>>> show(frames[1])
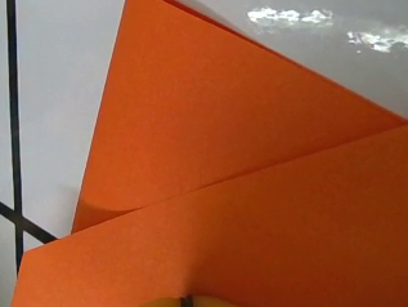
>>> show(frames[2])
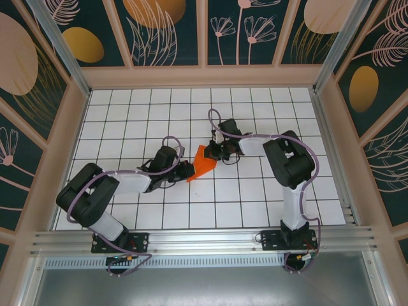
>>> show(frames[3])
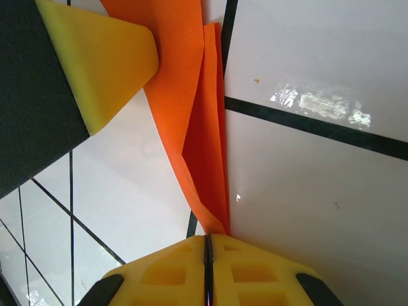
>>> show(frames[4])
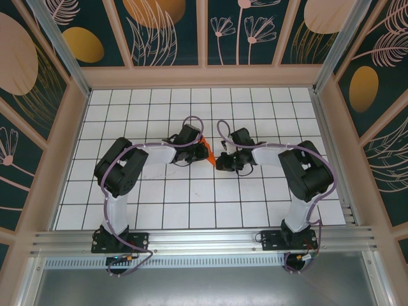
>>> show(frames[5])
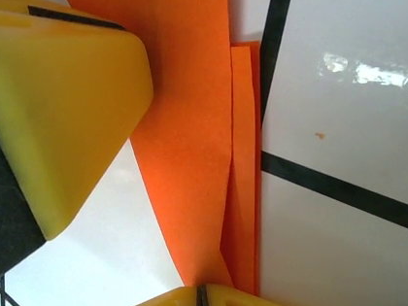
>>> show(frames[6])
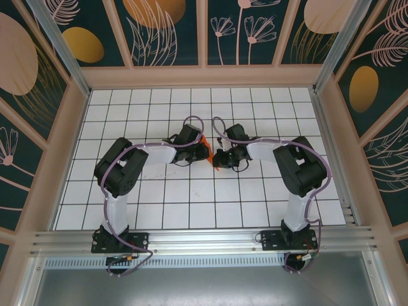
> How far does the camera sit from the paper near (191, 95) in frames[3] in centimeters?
8.7
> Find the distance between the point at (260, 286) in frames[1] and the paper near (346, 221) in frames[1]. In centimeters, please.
2.0
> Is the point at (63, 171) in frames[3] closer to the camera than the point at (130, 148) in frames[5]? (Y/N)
N
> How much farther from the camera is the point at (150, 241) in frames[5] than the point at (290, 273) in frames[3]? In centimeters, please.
4.0
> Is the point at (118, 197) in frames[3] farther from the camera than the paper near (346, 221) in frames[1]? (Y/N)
Y
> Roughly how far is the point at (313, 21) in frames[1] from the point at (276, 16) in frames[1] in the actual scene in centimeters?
0.6
